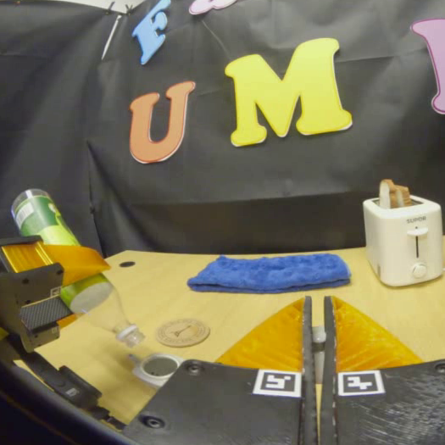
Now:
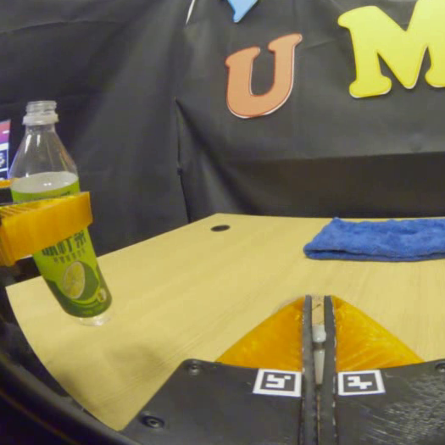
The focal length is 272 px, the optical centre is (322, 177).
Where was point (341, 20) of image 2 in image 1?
[227, 70]
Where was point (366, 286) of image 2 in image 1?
[232, 315]
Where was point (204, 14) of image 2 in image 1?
[117, 53]
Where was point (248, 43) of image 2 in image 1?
[150, 88]
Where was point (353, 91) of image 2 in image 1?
[233, 140]
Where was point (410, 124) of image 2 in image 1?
[282, 170]
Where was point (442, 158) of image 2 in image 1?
[309, 200]
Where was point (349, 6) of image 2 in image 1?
[236, 54]
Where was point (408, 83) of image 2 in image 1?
[281, 132]
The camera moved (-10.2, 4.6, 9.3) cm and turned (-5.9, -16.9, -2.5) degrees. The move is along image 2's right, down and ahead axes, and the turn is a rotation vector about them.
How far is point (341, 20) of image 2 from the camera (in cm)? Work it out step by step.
Same point in image 1: (227, 70)
Lens distortion: too large to triangulate
Estimated depth ≈ 65.7 cm
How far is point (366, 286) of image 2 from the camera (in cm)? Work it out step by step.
Same point in image 1: (232, 315)
Lens distortion: too large to triangulate
Estimated depth ≈ 34.1 cm
